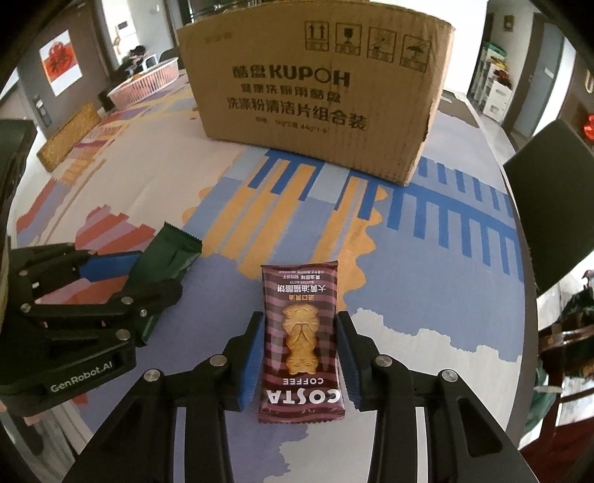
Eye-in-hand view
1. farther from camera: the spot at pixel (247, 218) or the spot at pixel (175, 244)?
spot at pixel (247, 218)
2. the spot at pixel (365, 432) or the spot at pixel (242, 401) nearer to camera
spot at pixel (242, 401)
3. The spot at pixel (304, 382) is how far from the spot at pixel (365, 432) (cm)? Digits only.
5.8
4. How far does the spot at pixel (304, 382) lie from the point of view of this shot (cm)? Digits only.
9.2
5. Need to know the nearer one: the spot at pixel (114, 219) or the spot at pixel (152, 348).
spot at pixel (152, 348)
